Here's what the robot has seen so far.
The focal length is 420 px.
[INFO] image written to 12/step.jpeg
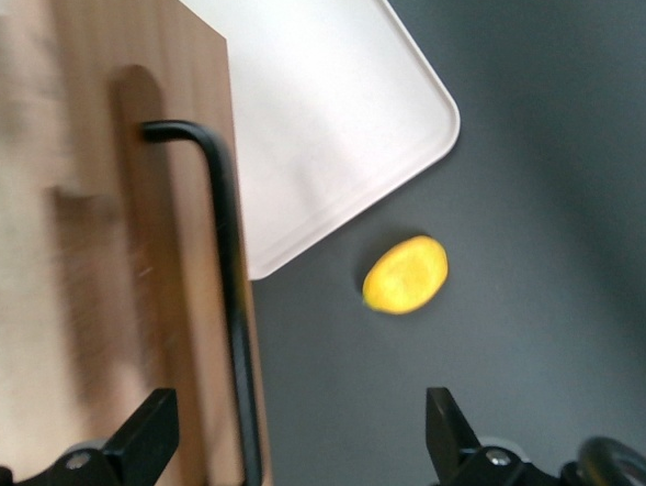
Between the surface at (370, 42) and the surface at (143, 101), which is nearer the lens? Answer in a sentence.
Comparing the surface at (143, 101) and the surface at (370, 42), the smaller distance from the camera belongs to the surface at (143, 101).

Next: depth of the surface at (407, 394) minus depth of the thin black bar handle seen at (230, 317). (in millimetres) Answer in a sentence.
Compared with the thin black bar handle seen at (230, 317), the surface at (407, 394) is farther from the lens by 265 mm.

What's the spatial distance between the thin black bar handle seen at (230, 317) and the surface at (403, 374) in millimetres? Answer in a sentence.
Between the thin black bar handle seen at (230, 317) and the surface at (403, 374), the distance is 307 mm.

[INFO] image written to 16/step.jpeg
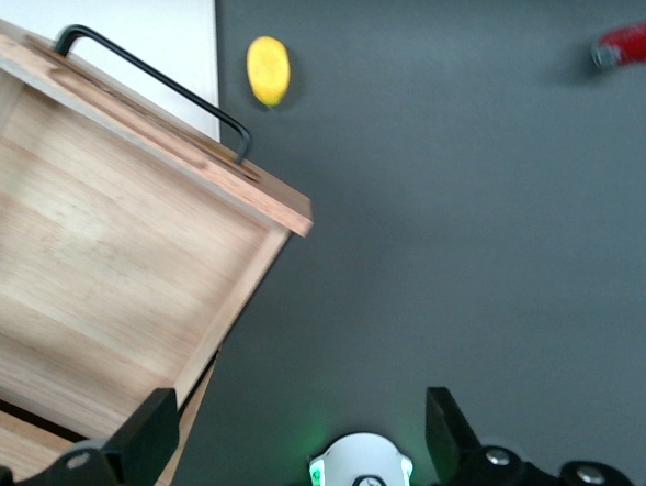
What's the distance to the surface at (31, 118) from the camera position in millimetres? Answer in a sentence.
The depth of the surface at (31, 118) is 328 mm.

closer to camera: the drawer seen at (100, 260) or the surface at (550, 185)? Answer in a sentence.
In this photo, of the drawer seen at (100, 260) and the surface at (550, 185), the one closer to the camera is the drawer seen at (100, 260).

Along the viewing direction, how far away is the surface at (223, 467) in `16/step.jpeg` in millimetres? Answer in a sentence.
The surface at (223, 467) in `16/step.jpeg` appears at a camera distance of 769 mm.

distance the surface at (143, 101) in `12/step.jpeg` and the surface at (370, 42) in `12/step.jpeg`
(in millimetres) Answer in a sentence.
The 3D distance between the surface at (143, 101) in `12/step.jpeg` and the surface at (370, 42) in `12/step.jpeg` comes to 274 mm.

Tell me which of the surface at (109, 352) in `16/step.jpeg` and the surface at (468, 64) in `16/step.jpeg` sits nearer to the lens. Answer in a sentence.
Of the surface at (109, 352) in `16/step.jpeg` and the surface at (468, 64) in `16/step.jpeg`, the camera is closer to the surface at (109, 352) in `16/step.jpeg`.

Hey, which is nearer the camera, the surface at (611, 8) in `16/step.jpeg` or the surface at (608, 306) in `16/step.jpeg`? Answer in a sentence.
Of the surface at (611, 8) in `16/step.jpeg` and the surface at (608, 306) in `16/step.jpeg`, nearest the camera position is the surface at (611, 8) in `16/step.jpeg`.

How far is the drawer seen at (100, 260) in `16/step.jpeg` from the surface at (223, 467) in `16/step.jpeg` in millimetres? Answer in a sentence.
The distance of the drawer seen at (100, 260) in `16/step.jpeg` from the surface at (223, 467) in `16/step.jpeg` is about 571 mm.

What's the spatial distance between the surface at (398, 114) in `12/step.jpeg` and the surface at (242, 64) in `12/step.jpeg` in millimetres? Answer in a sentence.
The actual distance between the surface at (398, 114) in `12/step.jpeg` and the surface at (242, 64) in `12/step.jpeg` is close to 160 mm.

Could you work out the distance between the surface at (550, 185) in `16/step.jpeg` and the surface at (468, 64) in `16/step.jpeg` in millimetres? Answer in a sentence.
Between the surface at (550, 185) in `16/step.jpeg` and the surface at (468, 64) in `16/step.jpeg`, the distance is 225 mm.

